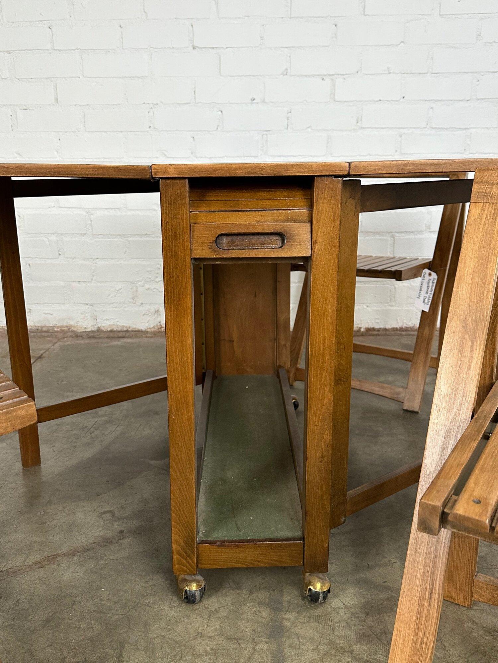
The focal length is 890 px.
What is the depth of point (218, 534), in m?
1.52
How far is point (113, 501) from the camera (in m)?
1.83
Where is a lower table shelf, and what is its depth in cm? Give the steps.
Pixel: (248, 464)
Edge pixels: (245, 375), (249, 538)
Size in pixels = √((249 - 245)² + (538 - 375)²) = 163 px
True size ≈ 32.4 cm
Depth = focal length × true size / size in pixels = 890 × 32.4 / 163 = 176.9 cm
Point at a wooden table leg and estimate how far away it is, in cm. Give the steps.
Pixel: (180, 384)
Edge pixels: (173, 179), (186, 600)
Size in pixels = √((186 - 173)² + (600 - 179)²) = 421 px
True size ≈ 67.1 cm
Depth = focal length × true size / size in pixels = 890 × 67.1 / 421 = 141.9 cm
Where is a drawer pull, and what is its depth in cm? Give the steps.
Pixel: (250, 240)
Edge pixels: (214, 241), (285, 240)
Size in pixels = √((285 - 214)² + (241 - 240)²) = 71 px
True size ≈ 10.9 cm
Depth = focal length × true size / size in pixels = 890 × 10.9 / 71 = 136.6 cm
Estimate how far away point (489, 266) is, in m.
1.21
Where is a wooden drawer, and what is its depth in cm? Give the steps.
Pixel: (250, 239)
Edge pixels: (190, 240), (310, 239)
Size in pixels = √((310 - 190)² + (240 - 239)²) = 120 px
True size ≈ 18.5 cm
Depth = focal length × true size / size in pixels = 890 × 18.5 / 120 = 137.2 cm
